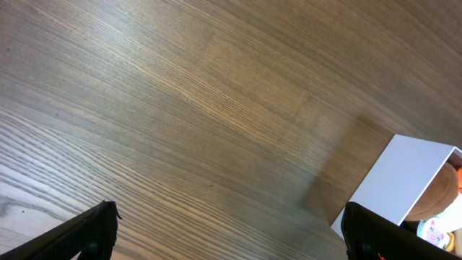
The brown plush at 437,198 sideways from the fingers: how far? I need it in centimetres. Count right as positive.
27.5

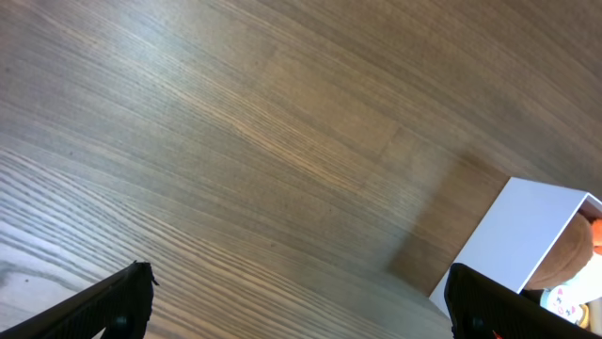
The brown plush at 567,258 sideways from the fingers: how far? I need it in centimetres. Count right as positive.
27.4

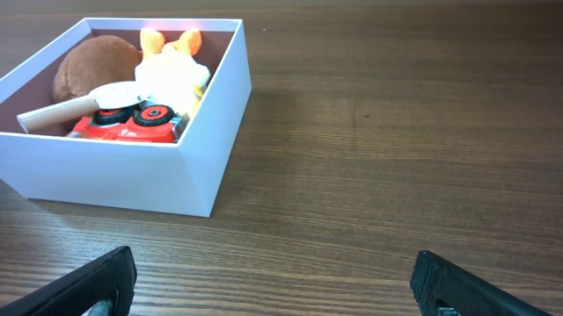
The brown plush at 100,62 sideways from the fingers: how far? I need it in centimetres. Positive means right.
-18.0

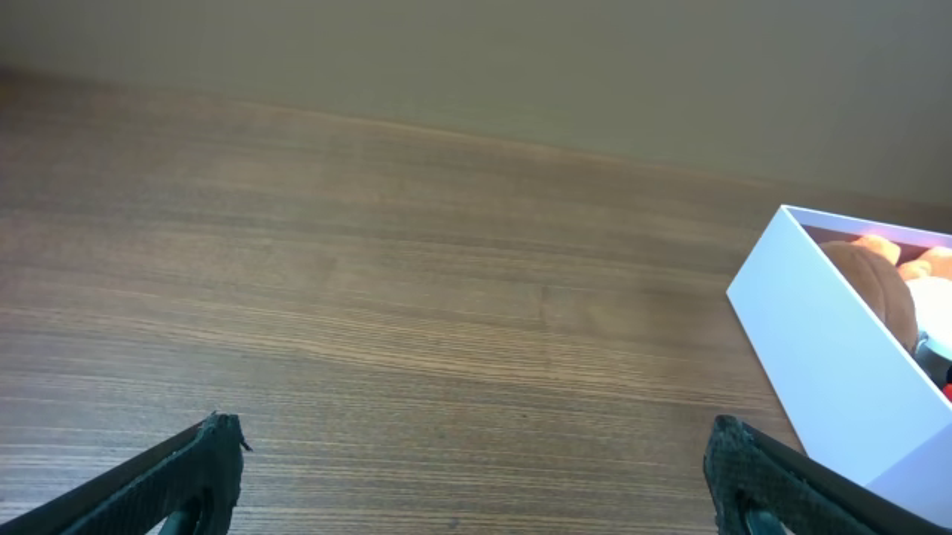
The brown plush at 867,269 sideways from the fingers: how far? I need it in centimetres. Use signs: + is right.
25.8

